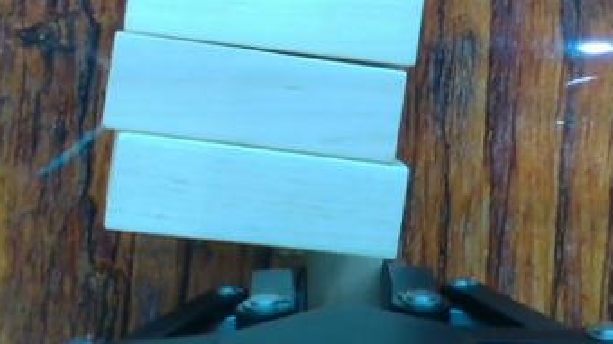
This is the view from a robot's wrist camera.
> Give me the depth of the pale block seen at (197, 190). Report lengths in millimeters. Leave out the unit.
209
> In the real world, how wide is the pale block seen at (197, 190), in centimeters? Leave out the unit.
2.4
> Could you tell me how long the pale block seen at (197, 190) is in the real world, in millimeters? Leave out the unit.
75
